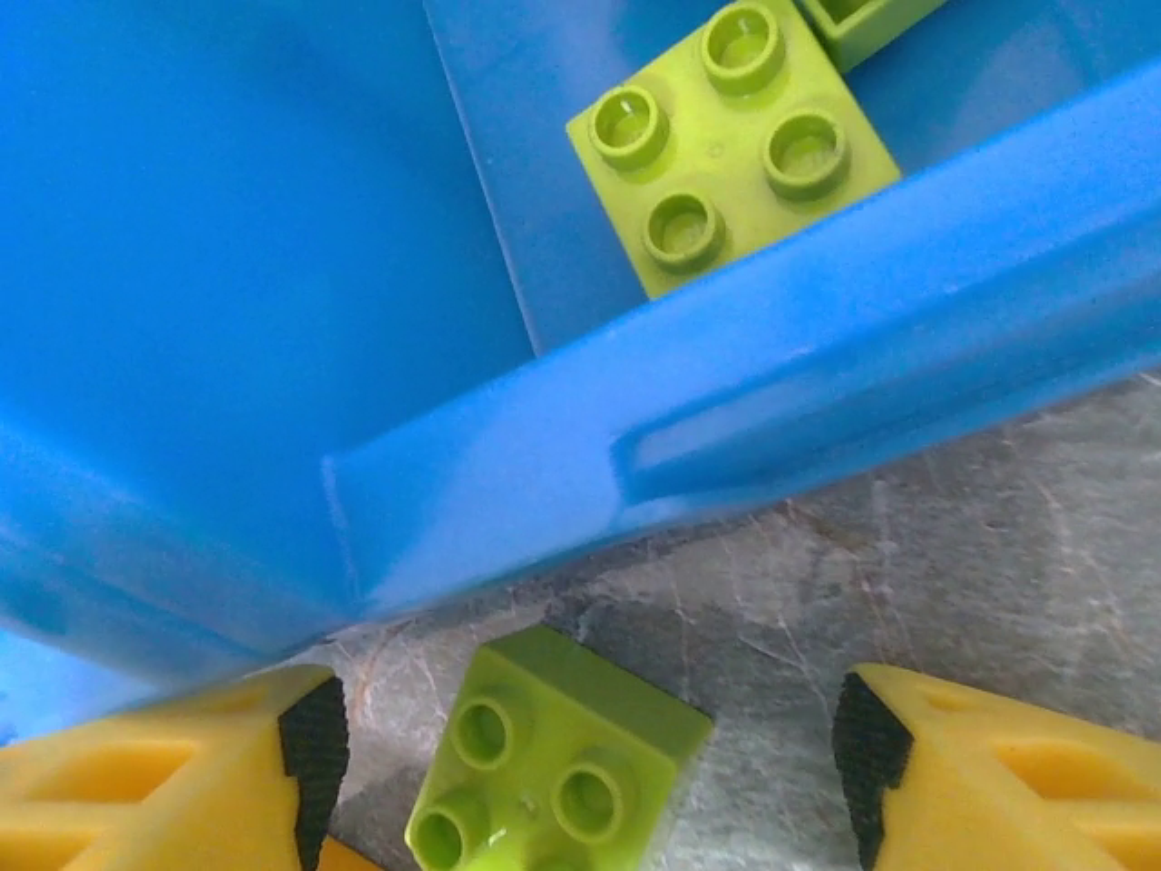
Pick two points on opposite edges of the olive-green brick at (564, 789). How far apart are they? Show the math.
True span ≈ 3.0 cm
Edge pixels: (446, 728), (654, 836)
Span in the image = √((654 - 446)² + (836 - 728)²) = 234 px
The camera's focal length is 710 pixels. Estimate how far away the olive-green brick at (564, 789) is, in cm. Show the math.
Depth = focal length × true span / span in the image = 710 × 3.0 / 234 = 9.1 cm
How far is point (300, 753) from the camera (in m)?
0.08
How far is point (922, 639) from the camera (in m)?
0.09
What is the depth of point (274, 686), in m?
0.08
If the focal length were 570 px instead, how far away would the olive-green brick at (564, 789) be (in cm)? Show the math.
Depth = focal length × true span / span in the image = 570 × 3.0 / 234 = 7.3 cm
